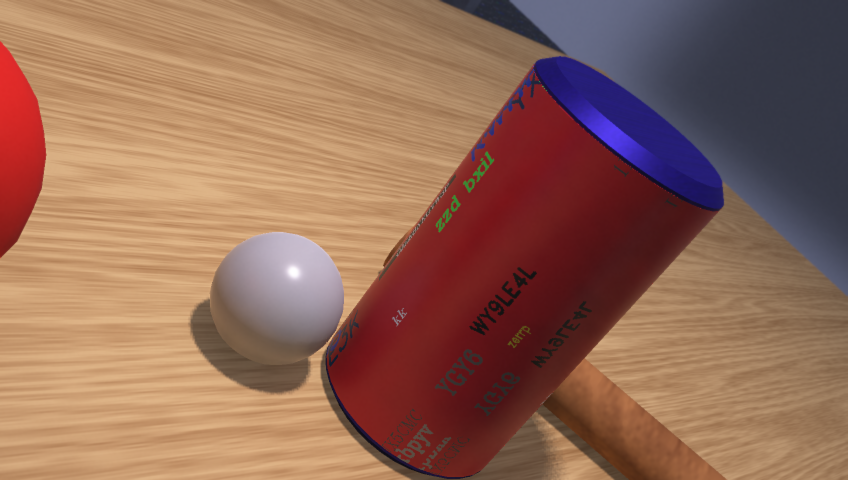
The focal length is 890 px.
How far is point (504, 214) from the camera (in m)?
0.237
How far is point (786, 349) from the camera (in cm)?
60.8
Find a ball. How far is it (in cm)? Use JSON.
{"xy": [276, 298], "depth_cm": 24.8}
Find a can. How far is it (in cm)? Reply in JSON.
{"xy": [518, 269], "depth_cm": 23.8}
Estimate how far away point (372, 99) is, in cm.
51.4
